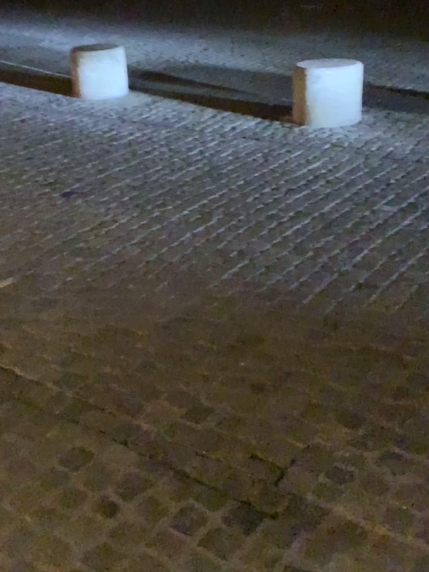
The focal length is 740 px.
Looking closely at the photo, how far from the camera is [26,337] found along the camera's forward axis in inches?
109

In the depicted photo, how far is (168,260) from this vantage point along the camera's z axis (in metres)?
3.31

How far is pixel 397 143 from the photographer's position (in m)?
5.01

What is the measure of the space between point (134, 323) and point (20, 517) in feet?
3.37

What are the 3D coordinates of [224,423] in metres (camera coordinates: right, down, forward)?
(0.03, 0.42, 2.30)

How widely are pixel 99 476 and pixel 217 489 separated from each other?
334mm

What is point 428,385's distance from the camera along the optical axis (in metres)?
2.43

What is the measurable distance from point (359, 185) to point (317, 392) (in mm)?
2042

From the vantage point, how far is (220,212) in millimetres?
3813

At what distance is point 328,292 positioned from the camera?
9.84ft

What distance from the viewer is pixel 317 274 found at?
314 centimetres

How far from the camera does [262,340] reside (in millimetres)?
2698

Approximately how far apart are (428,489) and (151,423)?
822 millimetres

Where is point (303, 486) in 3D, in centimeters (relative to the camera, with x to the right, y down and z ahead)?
(24, 54, 205)

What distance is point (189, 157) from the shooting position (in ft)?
15.6

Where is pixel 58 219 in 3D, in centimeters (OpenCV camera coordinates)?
(-82, -35, 380)
